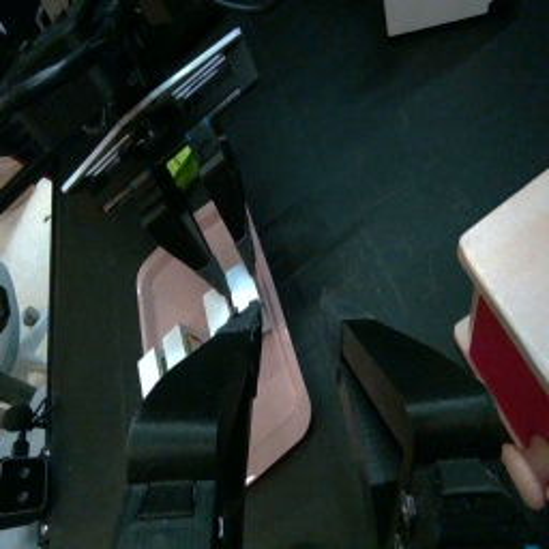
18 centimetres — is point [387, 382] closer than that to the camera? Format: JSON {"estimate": true}
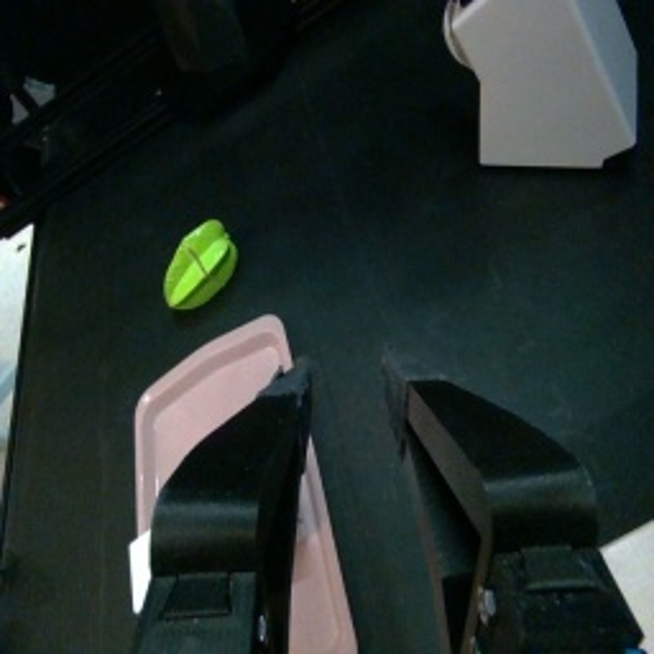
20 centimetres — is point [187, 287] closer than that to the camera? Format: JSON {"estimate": false}
